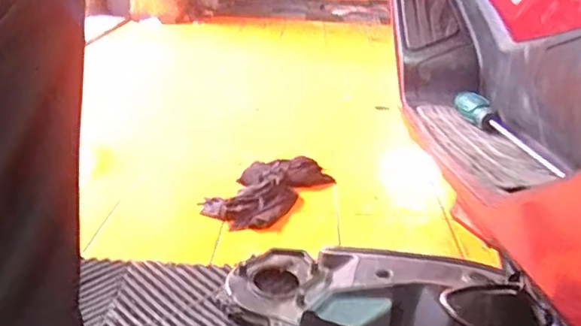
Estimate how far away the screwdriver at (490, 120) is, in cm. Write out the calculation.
Edges: (453, 99), (566, 175)
Physical size across the line of sight ≈ 14.2 cm
Apparent size = sqrt((566 - 453)^2 + (175 - 99)^2) = 136 px
Focal length ≈ 580 px
Distance = focal length * physical size / apparent size = 580 * 14.2 / 136 = 60.6 cm
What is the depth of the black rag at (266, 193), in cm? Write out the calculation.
Edges: (228, 229), (318, 163)
Physical size across the line of sight ≈ 21.2 cm
Apparent size = sqrt((318 - 228)^2 + (229 - 163)^2) = 112 px
Distance = focal length * physical size / apparent size = 580 * 21.2 / 112 = 109.8 cm
